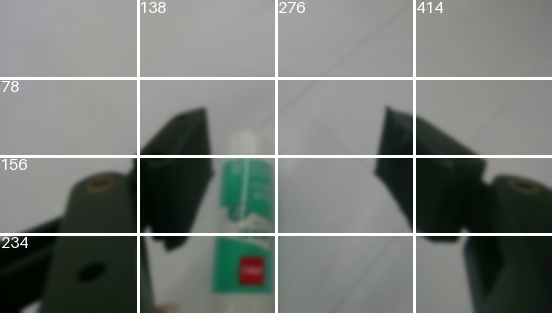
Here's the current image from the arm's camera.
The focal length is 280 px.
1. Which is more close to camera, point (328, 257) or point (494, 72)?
Point (328, 257)
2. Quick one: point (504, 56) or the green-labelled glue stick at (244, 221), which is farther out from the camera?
Point (504, 56)
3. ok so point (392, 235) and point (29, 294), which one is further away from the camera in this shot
Point (392, 235)
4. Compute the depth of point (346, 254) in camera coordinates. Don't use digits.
Thirteen centimetres
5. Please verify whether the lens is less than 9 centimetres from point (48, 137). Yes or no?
No
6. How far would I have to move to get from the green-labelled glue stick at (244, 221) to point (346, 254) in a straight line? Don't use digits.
Five centimetres
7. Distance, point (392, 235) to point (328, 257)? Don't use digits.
Three centimetres
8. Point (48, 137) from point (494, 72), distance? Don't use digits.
Twenty-eight centimetres
